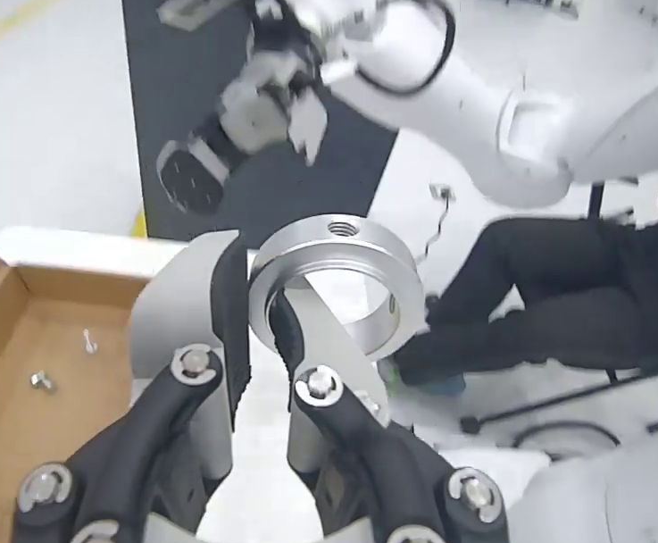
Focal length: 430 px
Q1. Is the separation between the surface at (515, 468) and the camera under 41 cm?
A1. No

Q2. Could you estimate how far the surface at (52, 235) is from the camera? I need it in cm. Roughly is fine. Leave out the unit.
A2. 63

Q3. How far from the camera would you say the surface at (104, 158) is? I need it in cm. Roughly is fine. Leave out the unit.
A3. 191

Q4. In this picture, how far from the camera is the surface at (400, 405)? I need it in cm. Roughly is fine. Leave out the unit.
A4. 137

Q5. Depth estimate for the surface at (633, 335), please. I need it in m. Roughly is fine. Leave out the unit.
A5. 1.03

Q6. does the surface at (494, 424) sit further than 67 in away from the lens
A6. No

